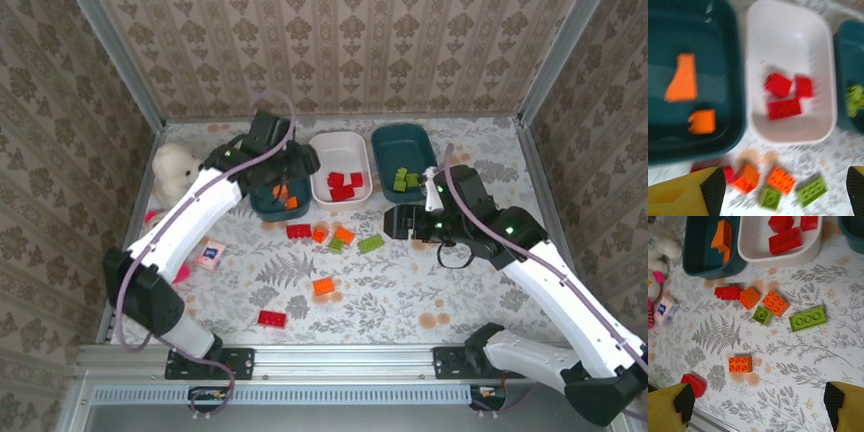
- how much left or right till im lined up with the teal tub seen at (648,137)
Answer in a sentence.
- The left/right gap between the gripper fingers and the teal tub seen at (648,137) measures 7.8in left.
- Advance the TCP 10in along its approach direction: would it remain short of the teal tub seen at (648,137)?
- No.
